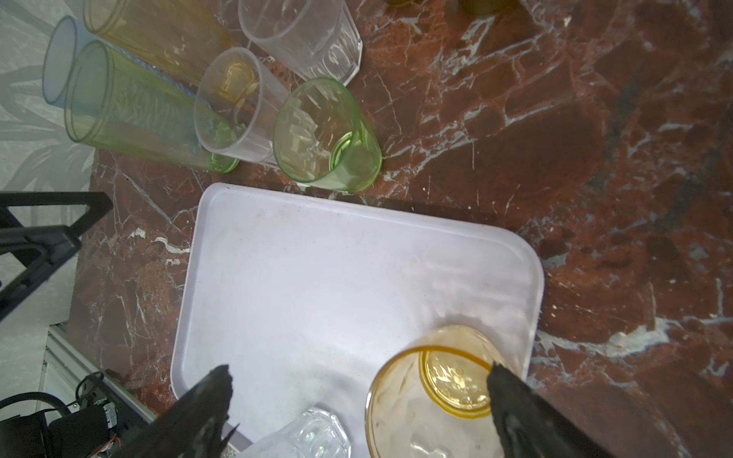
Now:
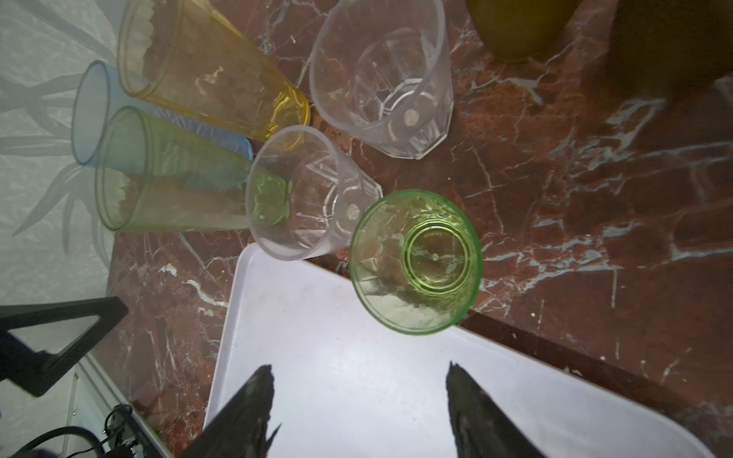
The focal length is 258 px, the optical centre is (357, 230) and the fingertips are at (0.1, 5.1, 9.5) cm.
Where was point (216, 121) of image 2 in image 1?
[168, 65]
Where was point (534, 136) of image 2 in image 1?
[417, 58]
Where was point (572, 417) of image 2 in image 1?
[451, 255]
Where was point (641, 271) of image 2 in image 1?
[488, 138]
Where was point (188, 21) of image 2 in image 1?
out of view
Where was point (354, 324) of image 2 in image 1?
[298, 234]
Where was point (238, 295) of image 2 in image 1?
[200, 236]
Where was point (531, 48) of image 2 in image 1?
out of view
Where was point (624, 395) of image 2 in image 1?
[485, 224]
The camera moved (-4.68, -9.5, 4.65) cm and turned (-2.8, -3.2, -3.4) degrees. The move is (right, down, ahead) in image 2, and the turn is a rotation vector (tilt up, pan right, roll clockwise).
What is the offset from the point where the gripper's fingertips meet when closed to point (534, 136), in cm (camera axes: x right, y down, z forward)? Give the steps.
Match in image 1: (417, 58)
Lens distortion: small, but non-square pixels can throw off triangulation
Depth by eye ≈ 18.2 cm
Right of the camera ≈ 12.5 cm
Down from the camera ≈ -6.2 cm
Offset = (right, down, depth) - fingertips = (12.5, -6.2, 18.2) - (0.1, 5.1, 9.5) = (12.4, -11.3, 8.7) cm
Between the fingers? no
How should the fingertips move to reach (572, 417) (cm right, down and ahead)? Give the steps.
Match in image 1: (451, 255)
Lens distortion: small
Without the rotation = (451, 255) rotated by (2.8, 3.2, 3.4) degrees = (466, 249)
Shift in y = 249 - 417 = -168 px
Pixels from centre = 249 - 230 = 19 px
Depth = (focal length · move down - pixels from centre · move ahead) / shift = (258 · (-9.5) - 19 · 4.65) / (-168) = (-2451 - 88.35) / (-168) = -2539.35 / (-168) = 15.1 cm
Right of the camera ≈ 12.6 cm
Down from the camera ≈ 10.2 cm
Offset = (right, down, depth) - fingertips = (12.6, 10.2, 15.1) - (0.1, 5.1, 9.5) = (12.5, 5.1, 5.6) cm
Between the fingers? no
